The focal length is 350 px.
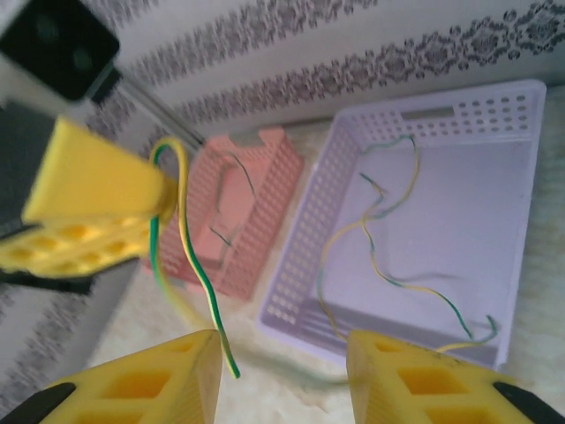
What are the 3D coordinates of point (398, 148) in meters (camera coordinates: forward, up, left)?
(0.523, 0.101, -0.175)

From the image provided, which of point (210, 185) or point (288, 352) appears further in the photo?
point (210, 185)

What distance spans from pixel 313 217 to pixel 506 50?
1.077 ft

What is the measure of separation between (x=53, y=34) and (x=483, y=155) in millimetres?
460

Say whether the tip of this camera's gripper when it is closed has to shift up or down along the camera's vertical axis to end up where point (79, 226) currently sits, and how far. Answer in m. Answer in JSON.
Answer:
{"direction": "up", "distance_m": 0.032}

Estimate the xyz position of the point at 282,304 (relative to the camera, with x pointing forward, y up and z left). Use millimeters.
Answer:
(444, -113, 0)

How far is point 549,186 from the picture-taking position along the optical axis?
0.382 metres

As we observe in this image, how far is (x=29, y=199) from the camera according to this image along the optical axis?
0.101 meters

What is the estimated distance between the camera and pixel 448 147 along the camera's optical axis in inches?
18.68

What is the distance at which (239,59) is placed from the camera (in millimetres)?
628

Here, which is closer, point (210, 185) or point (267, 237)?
point (267, 237)

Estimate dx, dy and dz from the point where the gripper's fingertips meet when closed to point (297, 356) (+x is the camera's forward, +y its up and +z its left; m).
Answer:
(0.359, -0.148, -0.019)

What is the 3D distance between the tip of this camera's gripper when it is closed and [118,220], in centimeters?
6.7

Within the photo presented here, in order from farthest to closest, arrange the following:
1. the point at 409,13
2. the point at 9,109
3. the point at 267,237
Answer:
the point at 267,237
the point at 409,13
the point at 9,109

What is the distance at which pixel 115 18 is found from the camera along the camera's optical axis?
64.2cm

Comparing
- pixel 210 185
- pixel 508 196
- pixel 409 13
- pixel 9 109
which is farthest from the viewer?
pixel 210 185

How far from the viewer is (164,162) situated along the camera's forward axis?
87.9 cm

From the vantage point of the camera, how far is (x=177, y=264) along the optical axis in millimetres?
664

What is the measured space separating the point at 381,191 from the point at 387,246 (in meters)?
0.090

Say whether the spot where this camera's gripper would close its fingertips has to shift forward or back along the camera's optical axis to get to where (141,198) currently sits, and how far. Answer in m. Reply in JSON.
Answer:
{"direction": "forward", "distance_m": 0.018}

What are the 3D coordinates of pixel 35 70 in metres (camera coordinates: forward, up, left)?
(0.151, 0.064, 0.109)

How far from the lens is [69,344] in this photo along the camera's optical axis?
732mm

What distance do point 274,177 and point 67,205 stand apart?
46.6cm

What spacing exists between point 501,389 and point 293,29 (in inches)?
22.29

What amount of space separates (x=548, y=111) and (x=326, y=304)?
0.369 metres

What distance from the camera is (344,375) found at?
407 mm

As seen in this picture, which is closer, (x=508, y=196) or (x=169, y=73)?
(x=508, y=196)
